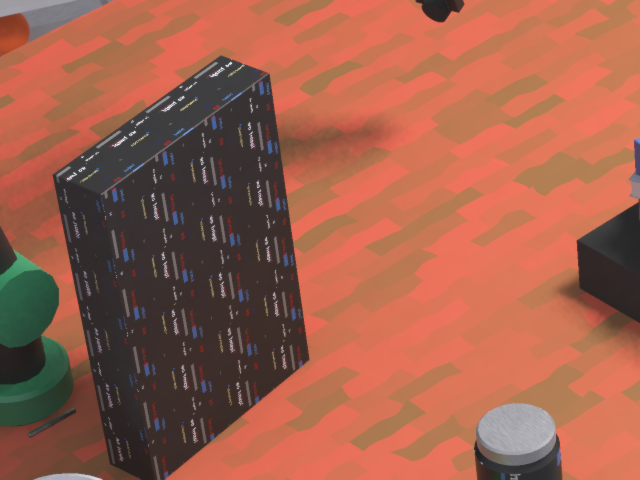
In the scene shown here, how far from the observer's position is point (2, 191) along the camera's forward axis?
2835 millimetres

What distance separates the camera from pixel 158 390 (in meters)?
2.399

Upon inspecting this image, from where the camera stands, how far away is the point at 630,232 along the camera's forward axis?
101.19 inches

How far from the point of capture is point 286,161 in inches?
111.17

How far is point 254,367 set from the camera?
249.7 cm

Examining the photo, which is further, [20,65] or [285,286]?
[20,65]

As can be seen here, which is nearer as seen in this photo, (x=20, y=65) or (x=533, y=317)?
(x=533, y=317)

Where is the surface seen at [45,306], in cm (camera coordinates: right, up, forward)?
(-24.2, -5.9, 248.5)

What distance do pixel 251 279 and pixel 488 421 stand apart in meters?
0.275

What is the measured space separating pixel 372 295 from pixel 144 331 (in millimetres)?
335

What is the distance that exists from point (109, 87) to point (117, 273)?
69.3 cm

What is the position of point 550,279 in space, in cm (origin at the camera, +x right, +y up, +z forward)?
(21.4, -3.7, 262.0)

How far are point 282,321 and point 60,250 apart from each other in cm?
32.6

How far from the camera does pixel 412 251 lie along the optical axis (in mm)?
2679

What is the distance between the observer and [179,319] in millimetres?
2391

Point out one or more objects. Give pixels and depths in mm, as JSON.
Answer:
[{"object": "jar", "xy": [517, 445], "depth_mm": 2269}]

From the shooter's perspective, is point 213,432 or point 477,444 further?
point 213,432

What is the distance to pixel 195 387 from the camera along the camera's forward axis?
2.439 m
